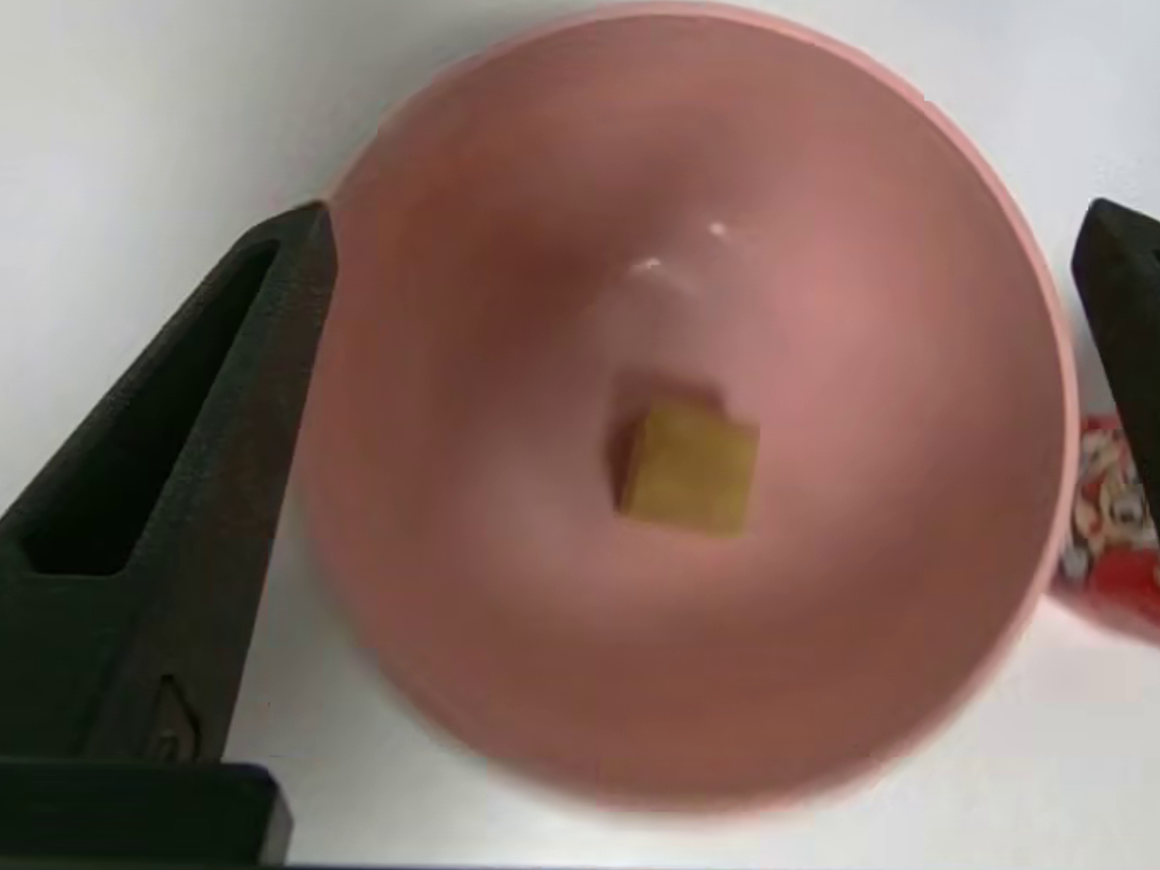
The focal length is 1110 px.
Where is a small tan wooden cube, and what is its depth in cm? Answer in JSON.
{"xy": [691, 469], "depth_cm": 25.0}
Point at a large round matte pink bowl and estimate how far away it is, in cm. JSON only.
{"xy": [668, 207], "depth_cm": 27.0}
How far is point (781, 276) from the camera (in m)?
0.273
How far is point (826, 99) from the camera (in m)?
0.241
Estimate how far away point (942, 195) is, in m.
0.239
